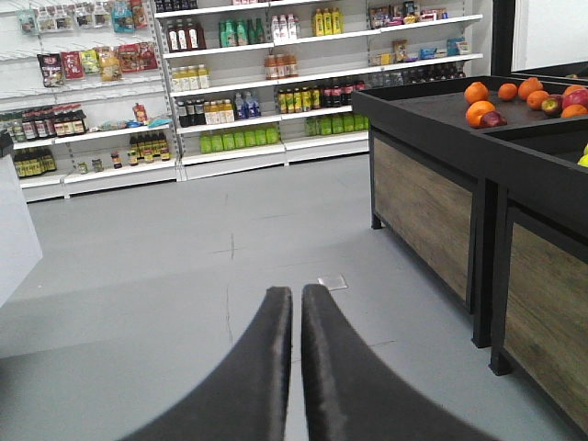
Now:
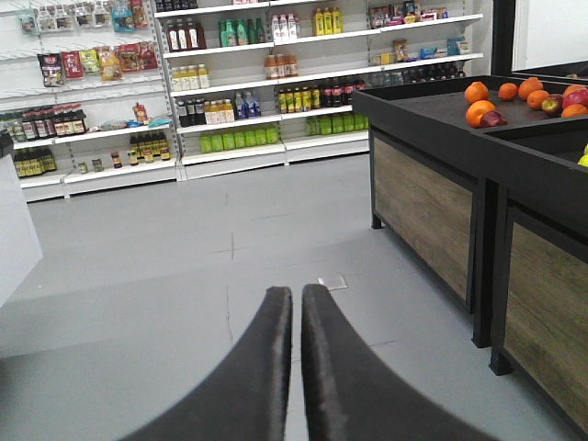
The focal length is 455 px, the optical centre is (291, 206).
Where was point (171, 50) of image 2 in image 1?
[171, 50]
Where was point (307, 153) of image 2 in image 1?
[307, 154]
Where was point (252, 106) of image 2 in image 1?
[252, 106]
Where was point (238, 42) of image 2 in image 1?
[238, 43]
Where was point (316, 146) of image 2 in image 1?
[316, 146]
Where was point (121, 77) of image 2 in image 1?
[121, 77]
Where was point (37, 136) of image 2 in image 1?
[37, 136]
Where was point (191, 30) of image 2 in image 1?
[191, 31]
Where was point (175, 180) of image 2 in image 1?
[175, 180]
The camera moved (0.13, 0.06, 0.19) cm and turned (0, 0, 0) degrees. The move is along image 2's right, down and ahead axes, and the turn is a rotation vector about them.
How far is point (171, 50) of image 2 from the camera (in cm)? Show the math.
Match in image 1: (171, 50)
Lens distortion: small
Without the rotation = (171, 50) rotated by (0, 0, 0) degrees = (171, 50)
Parallax in x = 171 - 171 = 0 px, too small to triangulate
Estimated depth: about 373.7 cm
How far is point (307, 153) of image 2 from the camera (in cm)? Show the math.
Match in image 1: (307, 154)
Lens distortion: small
Without the rotation = (307, 154) rotated by (0, 0, 0) degrees = (307, 154)
Parallax in y = 154 - 153 = 1 px, too small to triangulate
Estimated depth: about 403.7 cm
